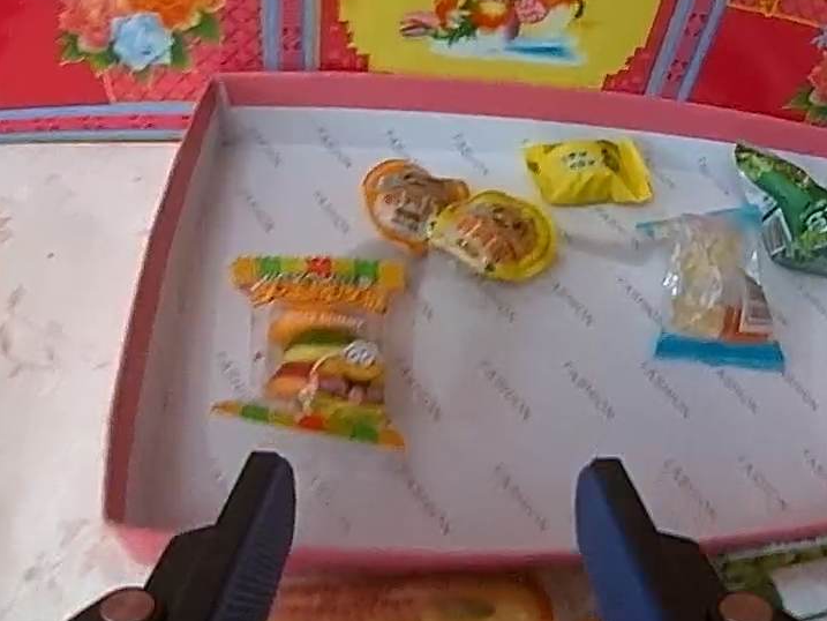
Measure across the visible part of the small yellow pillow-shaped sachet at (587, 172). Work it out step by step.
Actual size ≈ 4.7 cm
Opposite edges: (530, 174), (650, 171)
Size in pixels = sqrt((650 - 530)^2 + (174 - 171)^2) = 120 px
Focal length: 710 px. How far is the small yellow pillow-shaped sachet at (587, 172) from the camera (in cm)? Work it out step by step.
Distance = focal length * actual size / size in pixels = 710 * 4.7 / 120 = 27.8 cm
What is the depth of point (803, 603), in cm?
14.1
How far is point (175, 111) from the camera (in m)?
0.261
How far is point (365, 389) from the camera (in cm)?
18.3
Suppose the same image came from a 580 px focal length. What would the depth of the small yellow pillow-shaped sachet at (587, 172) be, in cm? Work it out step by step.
Distance = focal length * actual size / size in pixels = 580 * 4.7 / 120 = 22.7 cm
